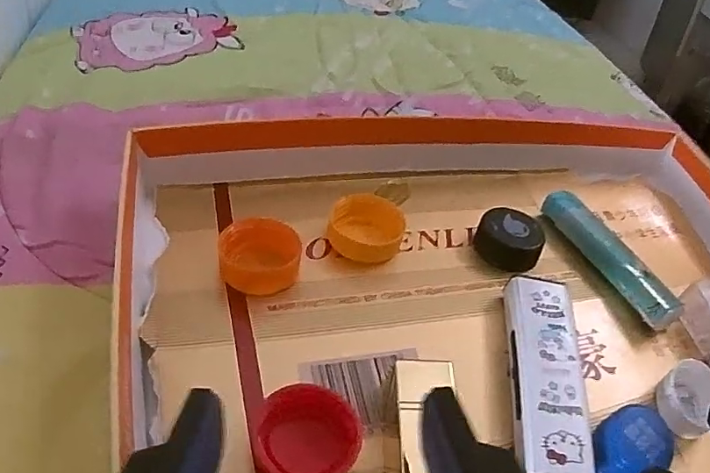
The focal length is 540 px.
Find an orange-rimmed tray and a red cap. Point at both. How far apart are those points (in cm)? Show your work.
Orange-rimmed tray: at (403, 130), depth ≈ 23.1 cm
Red cap: at (307, 448), depth ≈ 14.6 cm
Gap across the image ≈ 11.7 cm
Depth gap = 23.1 - 14.6 = 8.5 cm
Distance = sqrt(gap across the image^2 + depth gap^2) = sqrt(11.7^2 + 8.5^2) = 14.5 cm
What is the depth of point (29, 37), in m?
0.34
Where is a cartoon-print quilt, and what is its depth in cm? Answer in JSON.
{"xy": [243, 35], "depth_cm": 34.4}
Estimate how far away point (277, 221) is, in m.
0.20
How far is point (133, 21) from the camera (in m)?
0.35
